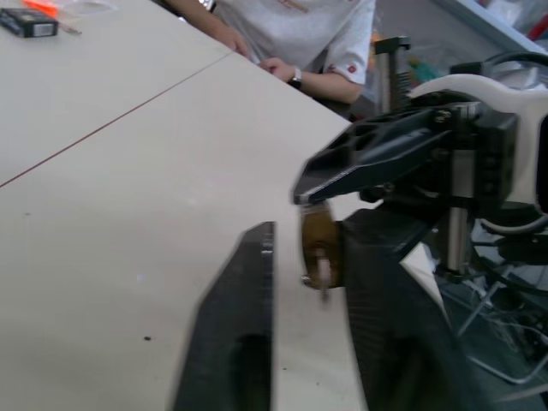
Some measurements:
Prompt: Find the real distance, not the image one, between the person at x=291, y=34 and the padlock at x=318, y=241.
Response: about 952 mm

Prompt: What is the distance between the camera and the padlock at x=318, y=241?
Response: about 95 mm

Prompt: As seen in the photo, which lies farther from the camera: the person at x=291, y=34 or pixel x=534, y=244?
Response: the person at x=291, y=34

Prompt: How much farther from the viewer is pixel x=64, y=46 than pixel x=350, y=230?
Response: about 252 mm

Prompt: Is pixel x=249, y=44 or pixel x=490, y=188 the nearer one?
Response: pixel x=490, y=188

